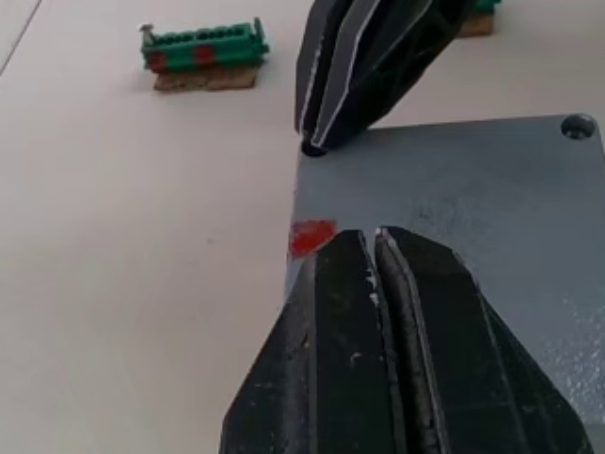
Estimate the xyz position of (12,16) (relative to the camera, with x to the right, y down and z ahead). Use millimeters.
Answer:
(-128, -93, 318)

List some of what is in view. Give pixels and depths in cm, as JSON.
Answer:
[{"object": "small green bit holder", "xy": [206, 55], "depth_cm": 26.0}]

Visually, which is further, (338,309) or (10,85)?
(10,85)

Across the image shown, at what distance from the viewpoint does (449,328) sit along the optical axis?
0.229 feet

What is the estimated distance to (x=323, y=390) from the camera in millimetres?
64

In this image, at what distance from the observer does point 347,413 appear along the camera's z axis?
62 millimetres

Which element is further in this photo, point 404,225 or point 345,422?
point 404,225

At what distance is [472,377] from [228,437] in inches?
0.86

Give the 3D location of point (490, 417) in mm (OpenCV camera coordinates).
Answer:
(16, 16, 62)

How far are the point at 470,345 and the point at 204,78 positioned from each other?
0.709ft

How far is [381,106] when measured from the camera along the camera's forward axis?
0.163 m

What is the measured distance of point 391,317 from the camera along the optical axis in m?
0.074

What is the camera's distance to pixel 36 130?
0.899 feet

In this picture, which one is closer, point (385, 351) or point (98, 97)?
point (385, 351)

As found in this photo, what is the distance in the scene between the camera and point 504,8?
241 mm

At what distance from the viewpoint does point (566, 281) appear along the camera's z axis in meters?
0.132

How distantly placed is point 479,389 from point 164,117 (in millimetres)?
216
